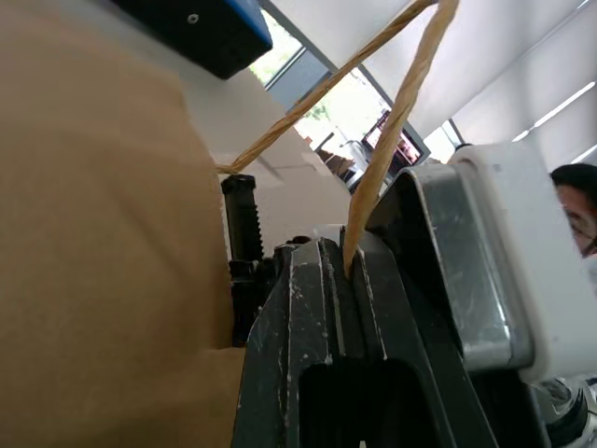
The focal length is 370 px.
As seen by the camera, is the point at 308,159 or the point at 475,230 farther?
the point at 308,159

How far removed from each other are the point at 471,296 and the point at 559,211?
0.02 metres

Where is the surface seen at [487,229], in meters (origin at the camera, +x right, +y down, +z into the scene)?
(0.035, 0.001, 0.068)

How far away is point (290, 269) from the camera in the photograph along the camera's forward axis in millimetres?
72

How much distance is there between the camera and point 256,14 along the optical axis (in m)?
0.58

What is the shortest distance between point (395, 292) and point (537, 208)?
0.03 meters

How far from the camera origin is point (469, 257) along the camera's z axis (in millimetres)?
67

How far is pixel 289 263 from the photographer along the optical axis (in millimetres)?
74

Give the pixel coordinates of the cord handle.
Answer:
(393, 128)

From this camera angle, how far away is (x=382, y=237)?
0.08 meters

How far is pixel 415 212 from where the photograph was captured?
7.3 cm

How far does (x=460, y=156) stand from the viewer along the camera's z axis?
0.07 m

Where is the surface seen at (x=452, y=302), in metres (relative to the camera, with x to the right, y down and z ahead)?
(0.027, 0.014, 0.065)

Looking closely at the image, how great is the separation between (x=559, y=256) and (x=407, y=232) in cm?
2.6

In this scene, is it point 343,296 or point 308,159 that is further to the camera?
point 308,159

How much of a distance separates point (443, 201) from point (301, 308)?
0.03 meters

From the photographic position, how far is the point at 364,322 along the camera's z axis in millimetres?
65
